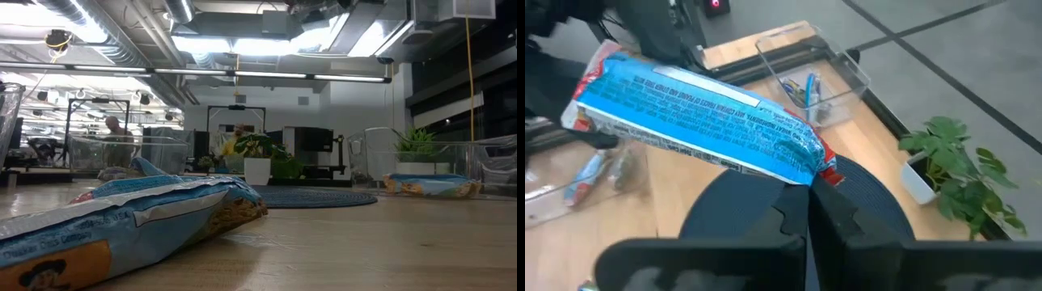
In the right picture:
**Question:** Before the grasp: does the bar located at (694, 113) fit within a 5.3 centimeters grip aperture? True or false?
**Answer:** true

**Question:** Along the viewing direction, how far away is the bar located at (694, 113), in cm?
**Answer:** 10.3 centimeters

